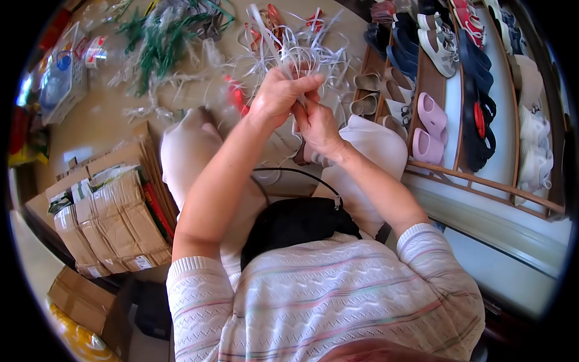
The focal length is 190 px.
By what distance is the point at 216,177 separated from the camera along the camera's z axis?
23.3cm

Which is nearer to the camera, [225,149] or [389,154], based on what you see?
[225,149]

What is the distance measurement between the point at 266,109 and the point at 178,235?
0.211 metres

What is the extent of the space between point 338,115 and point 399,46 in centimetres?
45.2

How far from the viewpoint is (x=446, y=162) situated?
51.7 cm

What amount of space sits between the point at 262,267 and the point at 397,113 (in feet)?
2.307

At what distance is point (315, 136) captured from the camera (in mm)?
279

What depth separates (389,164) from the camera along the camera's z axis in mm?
401

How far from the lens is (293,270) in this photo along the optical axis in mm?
215

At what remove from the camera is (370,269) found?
200 mm

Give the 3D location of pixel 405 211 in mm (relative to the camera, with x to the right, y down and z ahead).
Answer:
(200, 55, 273)

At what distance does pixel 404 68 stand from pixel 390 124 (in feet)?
0.961

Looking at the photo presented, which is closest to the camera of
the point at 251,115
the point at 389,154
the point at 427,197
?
the point at 251,115

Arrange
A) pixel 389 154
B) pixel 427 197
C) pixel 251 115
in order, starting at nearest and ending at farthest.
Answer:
pixel 251 115, pixel 389 154, pixel 427 197

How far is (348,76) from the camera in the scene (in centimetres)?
75.4

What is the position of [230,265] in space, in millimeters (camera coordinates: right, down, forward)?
(-114, 162, 321)

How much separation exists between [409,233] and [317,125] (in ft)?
0.739

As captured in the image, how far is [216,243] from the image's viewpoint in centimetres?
25.1

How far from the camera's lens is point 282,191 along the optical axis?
877 mm

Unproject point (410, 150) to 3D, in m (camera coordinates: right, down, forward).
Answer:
(0.359, -0.088, 0.466)

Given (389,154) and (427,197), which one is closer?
(389,154)

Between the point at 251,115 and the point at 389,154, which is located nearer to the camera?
the point at 251,115

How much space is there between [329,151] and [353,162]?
43mm
